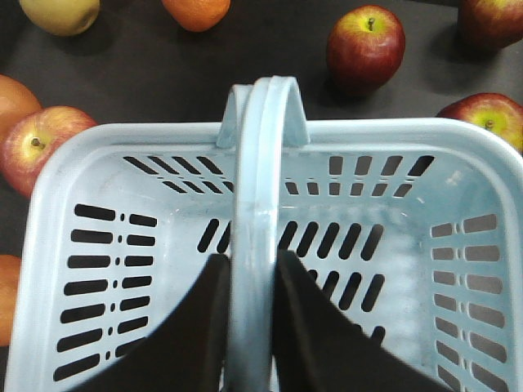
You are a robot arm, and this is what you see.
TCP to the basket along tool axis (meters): 0.19
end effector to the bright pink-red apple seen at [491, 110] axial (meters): 0.22
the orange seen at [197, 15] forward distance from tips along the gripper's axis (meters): 0.37
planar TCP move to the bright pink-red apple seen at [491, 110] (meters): 0.19 to the right, 0.00 up
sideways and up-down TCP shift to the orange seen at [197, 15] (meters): 0.05 to the left, 0.07 up
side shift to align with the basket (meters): 0.12 to the right
